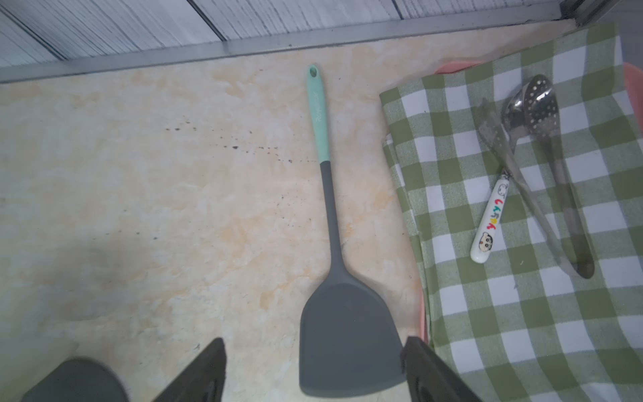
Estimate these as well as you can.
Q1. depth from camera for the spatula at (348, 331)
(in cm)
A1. 21.7 centimetres.

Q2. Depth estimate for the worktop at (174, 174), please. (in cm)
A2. 27.1 centimetres.

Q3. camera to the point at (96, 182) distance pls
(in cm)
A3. 28.0 centimetres.

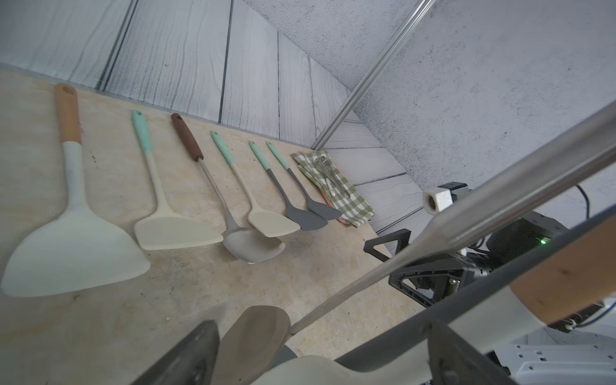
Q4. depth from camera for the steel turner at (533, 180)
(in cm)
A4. 9.8 centimetres.

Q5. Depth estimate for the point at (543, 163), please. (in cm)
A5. 9.6 centimetres.

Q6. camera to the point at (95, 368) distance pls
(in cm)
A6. 19.1 centimetres.

